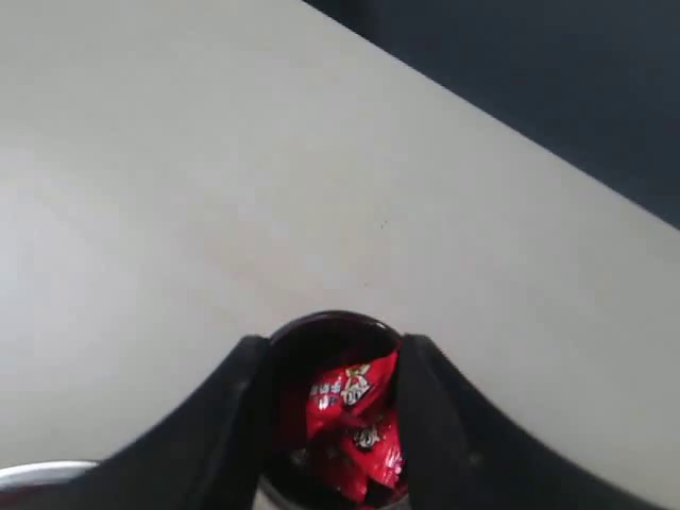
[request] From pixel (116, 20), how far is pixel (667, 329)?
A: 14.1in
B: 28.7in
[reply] A
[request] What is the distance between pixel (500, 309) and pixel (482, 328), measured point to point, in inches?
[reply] 0.6in
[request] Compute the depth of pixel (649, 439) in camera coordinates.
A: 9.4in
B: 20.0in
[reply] A
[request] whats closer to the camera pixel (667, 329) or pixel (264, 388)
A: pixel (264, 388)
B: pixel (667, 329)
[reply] A
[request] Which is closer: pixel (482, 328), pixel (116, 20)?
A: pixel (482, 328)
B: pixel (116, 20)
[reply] A
